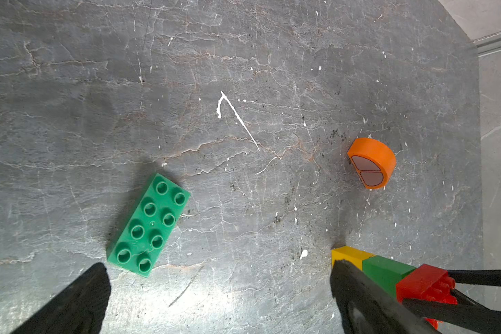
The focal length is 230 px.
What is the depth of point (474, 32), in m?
0.607
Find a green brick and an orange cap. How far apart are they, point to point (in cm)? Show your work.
Green brick: at (135, 251), depth ≈ 16.1 cm
Orange cap: at (372, 158), depth ≈ 29.5 cm
Difference across the image ≈ 26.0 cm
Depth difference = 29.5 − 16.1 = 13.4 cm
Distance = √(difference across the image² + depth difference²) = √(26.0² + 13.4²) = 29.2 cm
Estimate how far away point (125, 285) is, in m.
0.176
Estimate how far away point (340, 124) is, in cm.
31.4
